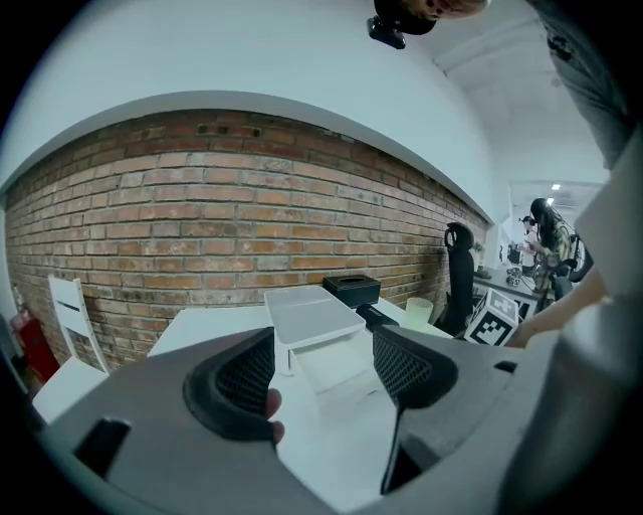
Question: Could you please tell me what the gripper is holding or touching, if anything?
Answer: Apparently a whitish, translucent rectangular container

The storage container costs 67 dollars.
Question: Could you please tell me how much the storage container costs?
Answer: The storage container costs 67 dollars.

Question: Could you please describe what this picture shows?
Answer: A fisheye view shows black gripper fingers over a white table in front of a brick wall, with a white chair on the left and people on the right.

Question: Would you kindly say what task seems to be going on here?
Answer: Someone seems to be using a hand-held gripper to handle a pale rectangular container at a white table.

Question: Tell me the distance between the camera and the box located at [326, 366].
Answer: Somewhere near 275 mm.

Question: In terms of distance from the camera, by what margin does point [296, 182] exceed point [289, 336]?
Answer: That's about 246 mm.

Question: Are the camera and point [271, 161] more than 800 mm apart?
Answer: No.

